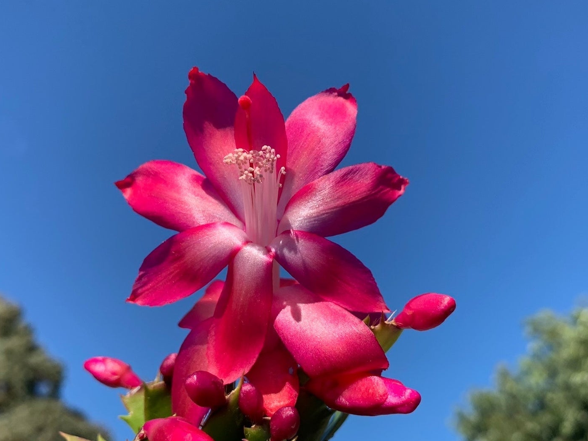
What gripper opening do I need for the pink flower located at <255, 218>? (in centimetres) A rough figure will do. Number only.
6

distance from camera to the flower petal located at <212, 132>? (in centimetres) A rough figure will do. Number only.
12

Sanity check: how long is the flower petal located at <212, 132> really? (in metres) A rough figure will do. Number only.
0.03

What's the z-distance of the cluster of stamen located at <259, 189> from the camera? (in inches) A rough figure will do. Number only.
5

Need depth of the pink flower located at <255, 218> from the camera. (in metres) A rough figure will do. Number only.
0.12

